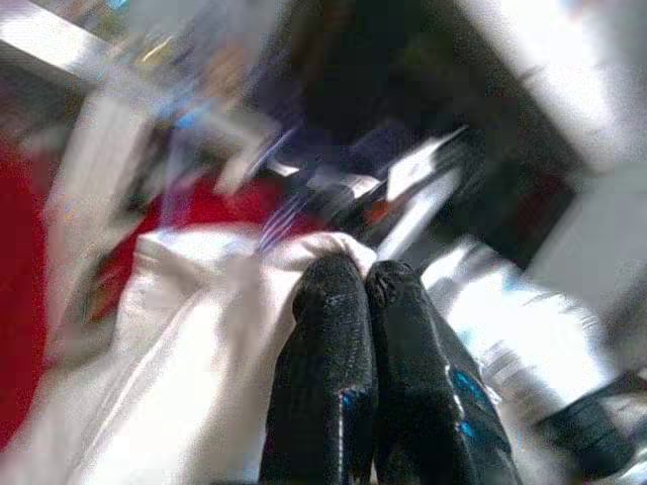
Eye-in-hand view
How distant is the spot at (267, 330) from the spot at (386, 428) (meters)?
Measured point to point, the spot at (386, 428) and the spot at (267, 330) are 0.039 meters apart.
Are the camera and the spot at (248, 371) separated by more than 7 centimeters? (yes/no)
yes
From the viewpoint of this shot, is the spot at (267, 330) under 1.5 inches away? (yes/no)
no
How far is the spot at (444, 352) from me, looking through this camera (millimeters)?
The distance from the camera to the spot at (444, 352) is 63 millimeters.
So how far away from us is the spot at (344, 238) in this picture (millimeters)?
The spot at (344, 238) appears at a camera distance of 102 millimeters.
